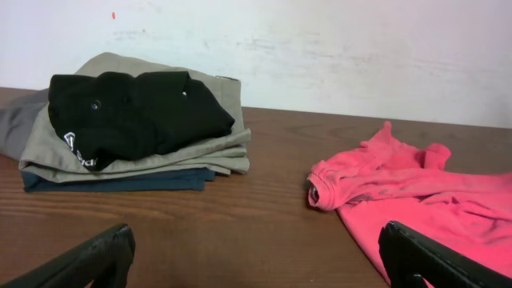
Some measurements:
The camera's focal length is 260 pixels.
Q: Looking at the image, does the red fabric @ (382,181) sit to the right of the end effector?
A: Yes.
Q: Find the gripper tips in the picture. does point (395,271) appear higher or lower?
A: Point (395,271) is lower in the picture.
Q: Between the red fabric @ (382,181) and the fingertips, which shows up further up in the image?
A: The red fabric @ (382,181) is further up in the image.
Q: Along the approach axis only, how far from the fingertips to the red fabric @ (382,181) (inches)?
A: Looking down the gripper's axis, the fingertips are behind the red fabric @ (382,181) by 10.6 inches.
